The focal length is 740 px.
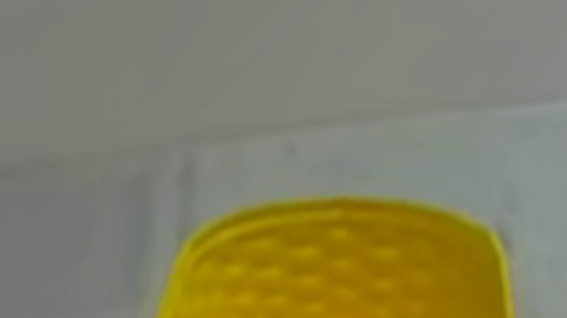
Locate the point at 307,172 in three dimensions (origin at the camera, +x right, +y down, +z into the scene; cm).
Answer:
(2.2, 1.2, 68.2)

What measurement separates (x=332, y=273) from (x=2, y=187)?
403 millimetres

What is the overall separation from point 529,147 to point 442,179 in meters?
0.101

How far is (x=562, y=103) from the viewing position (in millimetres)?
735

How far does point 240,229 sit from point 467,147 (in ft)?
1.010

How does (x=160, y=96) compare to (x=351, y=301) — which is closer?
(x=351, y=301)

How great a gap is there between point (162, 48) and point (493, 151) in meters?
0.329

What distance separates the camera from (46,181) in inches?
28.24

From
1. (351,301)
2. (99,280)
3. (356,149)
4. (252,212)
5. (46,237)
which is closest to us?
(252,212)

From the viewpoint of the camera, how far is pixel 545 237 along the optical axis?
1.874 feet

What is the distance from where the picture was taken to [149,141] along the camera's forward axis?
74.1 centimetres

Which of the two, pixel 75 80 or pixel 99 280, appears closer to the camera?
pixel 99 280

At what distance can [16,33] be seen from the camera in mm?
673

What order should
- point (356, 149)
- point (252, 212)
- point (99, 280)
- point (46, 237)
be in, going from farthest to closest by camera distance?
point (356, 149) > point (46, 237) > point (99, 280) > point (252, 212)

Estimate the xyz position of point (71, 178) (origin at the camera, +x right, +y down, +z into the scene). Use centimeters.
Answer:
(-21.4, 1.7, 72.1)

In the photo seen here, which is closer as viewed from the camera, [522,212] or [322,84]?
[522,212]

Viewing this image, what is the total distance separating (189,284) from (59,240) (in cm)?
24.3

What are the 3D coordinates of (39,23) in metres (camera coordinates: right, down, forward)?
(-0.235, -0.130, 0.670)

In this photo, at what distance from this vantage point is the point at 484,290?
0.416m

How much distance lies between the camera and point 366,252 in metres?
0.476

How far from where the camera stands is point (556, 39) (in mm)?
707

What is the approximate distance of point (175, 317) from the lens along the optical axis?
16.58 inches

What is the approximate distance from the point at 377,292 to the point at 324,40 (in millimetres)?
293
